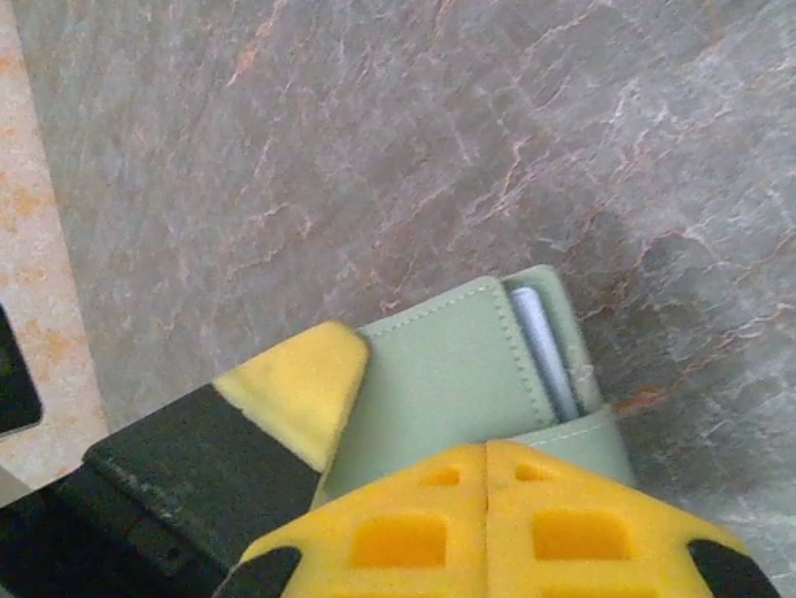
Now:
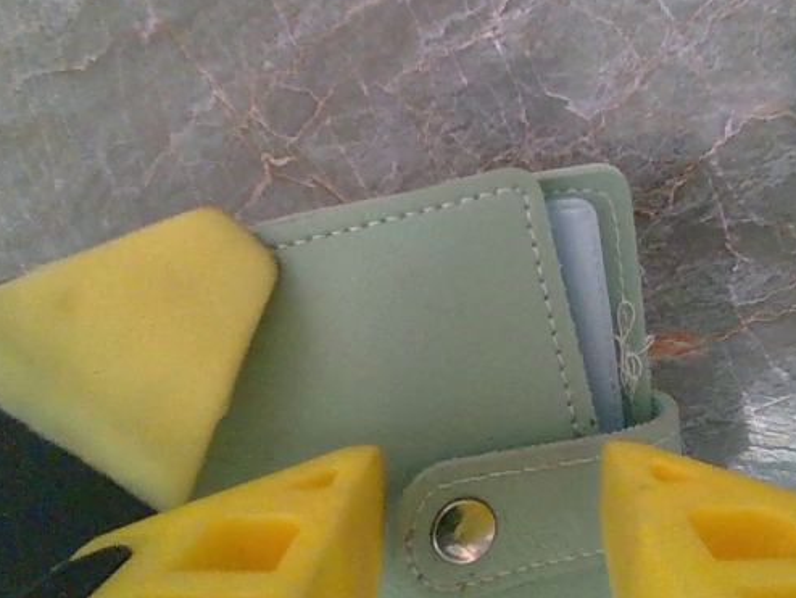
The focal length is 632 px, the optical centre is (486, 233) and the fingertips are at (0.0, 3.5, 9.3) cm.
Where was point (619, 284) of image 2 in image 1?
[563, 337]
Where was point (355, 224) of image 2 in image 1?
[407, 320]
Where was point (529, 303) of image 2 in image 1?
[505, 352]
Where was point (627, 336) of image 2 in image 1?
[576, 368]
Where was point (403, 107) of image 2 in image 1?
[459, 259]
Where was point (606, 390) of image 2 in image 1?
[561, 402]
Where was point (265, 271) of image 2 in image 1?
[362, 350]
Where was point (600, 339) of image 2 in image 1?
[553, 370]
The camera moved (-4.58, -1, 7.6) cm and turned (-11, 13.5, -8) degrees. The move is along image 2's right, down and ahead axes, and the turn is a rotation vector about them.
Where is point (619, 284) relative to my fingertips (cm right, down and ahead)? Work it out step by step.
Same point in image 1: (563, 337)
Lens distortion: small
With the camera's turn undone = (563, 337) rotated by (11, -13.5, 8) degrees = (407, 214)
Parallax in x = 407 − 619 = -212 px
Pixels from centre = 407 − 486 = -79 px
Depth = (focal length × move right − pixels from centre × move ahead) / parallax = (632 × (-4.58) − (-79) × 7.6) / (-212) = (-2894.56 − (-600.4)) / (-212) = -2294.16 / (-212) = 10.8 cm
Right of the camera = (x − centre x) × depth / focal length = (619 − 486) × 10.8 / 632 = 2.3 cm
Down from the camera = (y − centre y) × depth / focal length = (284 − 233) × 10.8 / 632 = 0.9 cm
From the fingertips = (right, down, depth) − fingertips = (2.3, 0.9, 10.8) − (0.0, 3.5, 9.3) = (2.3, -2.6, 1.5) cm
Would closing now pinch that exact spot? no
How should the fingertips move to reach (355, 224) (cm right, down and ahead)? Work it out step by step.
Same point in image 1: (407, 320)
Lens distortion: small
With the camera's turn undone = (407, 320) rotated by (11, -13.5, 8) degrees = (246, 176)
Parallax in x = 246 − 355 = -109 px
Pixels from centre = 246 − 486 = -240 px
Depth = (focal length × move right − pixels from centre × move ahead) / parallax = (632 × (-4.58) − (-240) × 7.6) / (-109) = (-2894.56 − (-1824)) / (-109) = -1070.56 / (-109) = 9.8 cm
Right of the camera = (x − centre x) × depth / focal length = (355 − 486) × 9.8 / 632 = -2.0 cm
Down from the camera = (y − centre y) × depth / focal length = (224 − 233) × 9.8 / 632 = -0.1 cm
From the fingertips = (right, down, depth) − fingertips = (-2.0, -0.1, 9.8) − (0.0, 3.5, 9.3) = (-2.0, -3.6, 0.5) cm
Would closing now pinch that exact spot? no
